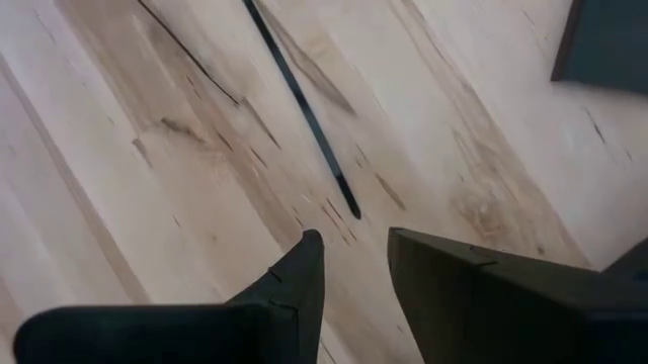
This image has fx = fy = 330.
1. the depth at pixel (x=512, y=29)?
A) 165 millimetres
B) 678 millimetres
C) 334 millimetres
A)
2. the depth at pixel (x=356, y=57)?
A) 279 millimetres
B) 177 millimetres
B)
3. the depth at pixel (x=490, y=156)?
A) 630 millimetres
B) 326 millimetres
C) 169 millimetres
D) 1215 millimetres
C)
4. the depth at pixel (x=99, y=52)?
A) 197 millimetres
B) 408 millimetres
A)
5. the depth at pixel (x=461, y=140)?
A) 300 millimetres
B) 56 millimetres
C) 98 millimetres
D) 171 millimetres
D)
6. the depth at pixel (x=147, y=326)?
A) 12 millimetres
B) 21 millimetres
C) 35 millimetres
C)
